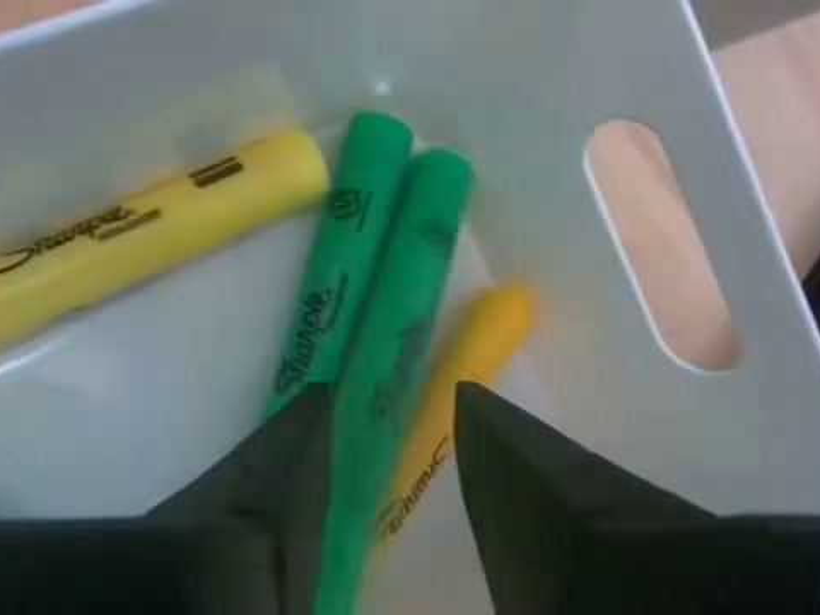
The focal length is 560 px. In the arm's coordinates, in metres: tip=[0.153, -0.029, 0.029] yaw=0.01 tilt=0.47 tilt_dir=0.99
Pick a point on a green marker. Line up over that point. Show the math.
Green marker: pixel (412, 292)
Spot straight below the gripper: (352, 387)
Offset right in the picture ≈ 0.016 m
Offset up in the picture ≈ 0.024 m
Picture right, in the arm's axes = (cos(yaw), sin(yaw)) = (cos(0.01), sin(0.01)) = (1.000, 0.010)
Picture up, in the arm's axes = (-sin(yaw), cos(yaw)) = (-0.010, 1.000)
Move = offset right × picture right + offset up × picture up = 0.016 × (1.000, 0.010) + 0.024 × (-0.010, 1.000) = (0.016, 0.024) m
Target = tip + move = (0.153, -0.029) + (0.016, 0.024) = (0.169, -0.005) m
Distance to move = √(0.016² + 0.024²) = 0.029 m
Lined up to begin with (within 0.02 m)? 0.029 ≥ 0.02, so no
